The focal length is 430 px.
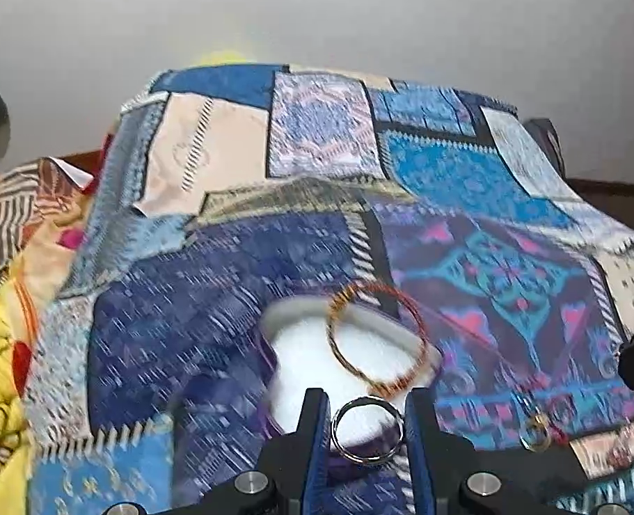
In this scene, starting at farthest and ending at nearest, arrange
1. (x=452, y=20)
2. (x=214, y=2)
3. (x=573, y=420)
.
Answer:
(x=452, y=20), (x=214, y=2), (x=573, y=420)

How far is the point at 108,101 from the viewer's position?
1302mm

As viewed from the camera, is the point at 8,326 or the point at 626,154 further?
the point at 626,154

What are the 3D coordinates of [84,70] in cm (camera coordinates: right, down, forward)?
(-81.3, -65.0, 121.7)

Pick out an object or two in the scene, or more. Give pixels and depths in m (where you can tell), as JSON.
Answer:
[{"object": "shiny silver ring", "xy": [366, 429]}, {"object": "orange wire bangle", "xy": [379, 342]}, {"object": "patchwork-covered bed", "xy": [438, 180], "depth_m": 0.594}]

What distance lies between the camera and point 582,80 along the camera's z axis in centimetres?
144.7

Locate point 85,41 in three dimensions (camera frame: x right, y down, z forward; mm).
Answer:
(-799, -735, 1158)

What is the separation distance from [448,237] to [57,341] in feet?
1.031

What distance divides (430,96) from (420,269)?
58.3 centimetres

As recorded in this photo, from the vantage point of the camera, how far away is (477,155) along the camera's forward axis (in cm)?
66.5

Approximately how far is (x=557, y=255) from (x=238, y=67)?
640 mm

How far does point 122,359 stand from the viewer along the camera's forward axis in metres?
0.241

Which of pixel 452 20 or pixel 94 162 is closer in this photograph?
pixel 94 162

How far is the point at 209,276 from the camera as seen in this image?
28.4 centimetres

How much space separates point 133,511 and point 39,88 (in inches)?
64.35

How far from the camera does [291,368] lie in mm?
216

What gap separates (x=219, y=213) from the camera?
44.1 centimetres

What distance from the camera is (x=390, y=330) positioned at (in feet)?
0.751
